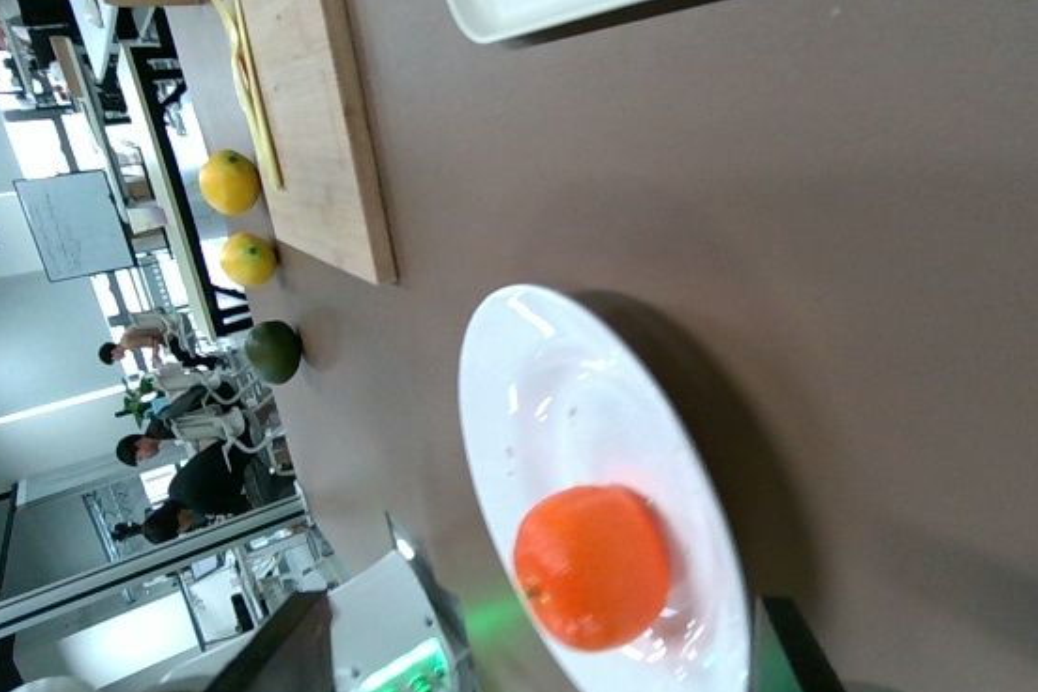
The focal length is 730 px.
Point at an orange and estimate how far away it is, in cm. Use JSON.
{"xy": [589, 551], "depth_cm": 31.1}
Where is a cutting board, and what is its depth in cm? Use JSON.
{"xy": [326, 211], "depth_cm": 60.4}
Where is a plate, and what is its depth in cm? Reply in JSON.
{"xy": [561, 408], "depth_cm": 37.8}
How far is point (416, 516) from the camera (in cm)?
69.9
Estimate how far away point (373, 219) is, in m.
0.53
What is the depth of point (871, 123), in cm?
19.8
